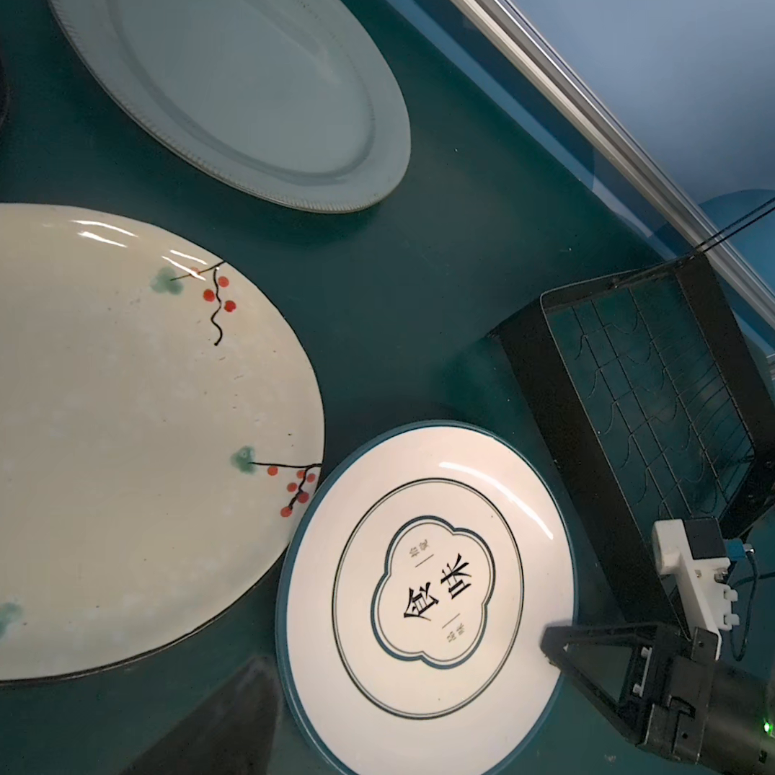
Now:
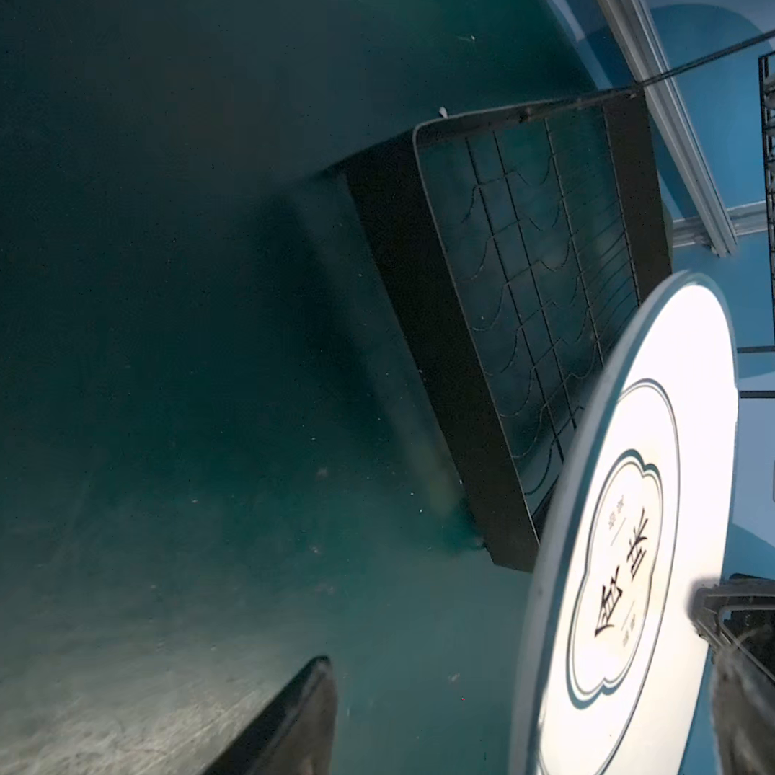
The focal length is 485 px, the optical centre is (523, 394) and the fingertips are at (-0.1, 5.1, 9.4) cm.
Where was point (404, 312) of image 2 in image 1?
[542, 421]
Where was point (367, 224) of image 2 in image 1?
[515, 364]
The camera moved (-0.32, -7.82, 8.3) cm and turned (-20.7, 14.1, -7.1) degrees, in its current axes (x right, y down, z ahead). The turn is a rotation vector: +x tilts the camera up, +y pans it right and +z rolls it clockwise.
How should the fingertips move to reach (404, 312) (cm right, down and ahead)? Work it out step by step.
Match in image 1: (542, 421)
Lens distortion: small, but non-square pixels can throw off triangulation
Depth by eye ≈ 28.4 cm
Right of the camera ≈ -7.0 cm
Down from the camera ≈ -4.5 cm
Offset = (right, down, depth) - fingertips = (-7.0, -4.5, 28.4) - (-0.1, 5.1, 9.4) = (-6.9, -9.6, 19.0) cm
Between the fingers? no
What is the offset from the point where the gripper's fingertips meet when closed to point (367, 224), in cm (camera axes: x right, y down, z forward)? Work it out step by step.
Match in image 1: (515, 364)
Lens distortion: small, but non-square pixels can throw off triangulation
Depth by eye ≈ 26.6 cm
Right of the camera ≈ -8.6 cm
Down from the camera ≈ -8.7 cm
Offset = (right, down, depth) - fingertips = (-8.6, -8.7, 26.6) - (-0.1, 5.1, 9.4) = (-8.5, -13.8, 17.2) cm
Between the fingers? no
